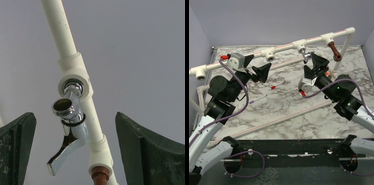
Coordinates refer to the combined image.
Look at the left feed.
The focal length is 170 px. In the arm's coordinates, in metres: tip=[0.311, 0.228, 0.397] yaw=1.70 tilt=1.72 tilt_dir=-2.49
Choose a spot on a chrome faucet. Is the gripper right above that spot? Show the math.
Chrome faucet: at (70, 127)
Where the gripper would land: (73, 115)
Error right in the image ≈ 0.017 m
Error up in the image ≈ 0.010 m, after correcting for the viewing angle (in raw pixels, the point is below the landing spot)
Image right, in the arm's axes = (cos(yaw), sin(yaw)) = (cos(1.70), sin(1.70)) = (-0.129, 0.992)
Image up, in the arm's axes = (-sin(yaw), cos(yaw)) = (-0.992, -0.129)
Move = error right × image right + error up × image up = 0.017 × (-0.129, 0.992) + 0.010 × (-0.992, -0.129) = (-0.012, 0.016) m
New position = tip + move = (0.311, 0.228) + (-0.012, 0.016) = (0.299, 0.244) m
Distance to move = √((-0.012)² + 0.016²) = 0.02000 m
Lined up (within 0.02 m)? 0.02000 ≥ 0.02, so no
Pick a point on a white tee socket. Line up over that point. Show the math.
White tee socket: at (76, 83)
Where the gripper would land: (73, 115)
Error right in the image ≈ -0.014 m
Error up in the image ≈ 0.050 m
Image right, in the arm's axes = (cos(yaw), sin(yaw)) = (cos(1.70), sin(1.70)) = (-0.129, 0.992)
Image up, in the arm's axes = (-sin(yaw), cos(yaw)) = (-0.992, -0.129)
Move = error right × image right + error up × image up = -0.014 × (-0.129, 0.992) + 0.050 × (-0.992, -0.129) = (-0.048, -0.020) m
New position = tip + move = (0.311, 0.228) + (-0.048, -0.020) = (0.263, 0.208) m
Distance to move = √((-0.048)² + (-0.020)²) = 0.052 m
Already lined up (within 0.02 m)? 0.052 ≥ 0.02, so no
